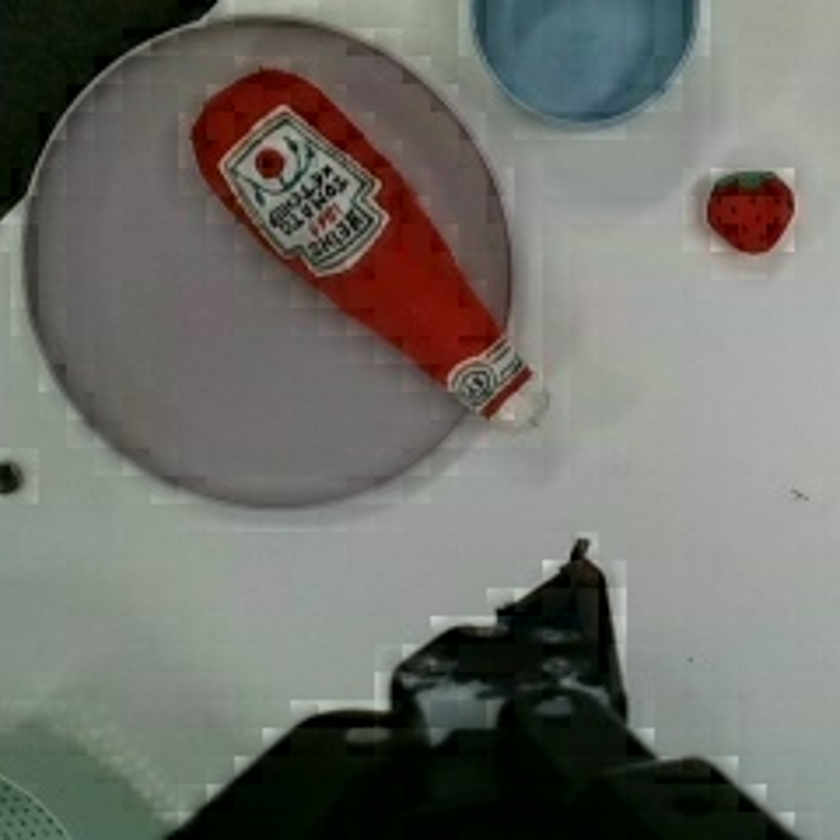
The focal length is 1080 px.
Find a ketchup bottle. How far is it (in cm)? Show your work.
Location: (355, 239)
Endpoints: (335, 299), (422, 213)
Span in pixels = sqrt((422 - 335)**2 + (299 - 213)**2) = 122 px
Real span ~ 5.6 cm
Depth = focal length * real span / span in pixels = 1080 * 5.6 / 122 = 49.6 cm
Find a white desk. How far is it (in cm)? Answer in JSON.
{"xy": [834, 404], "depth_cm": 55.6}
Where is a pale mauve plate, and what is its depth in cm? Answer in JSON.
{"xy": [166, 376], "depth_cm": 53.1}
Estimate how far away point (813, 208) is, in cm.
55.5
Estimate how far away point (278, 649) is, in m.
0.551
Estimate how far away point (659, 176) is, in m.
0.552
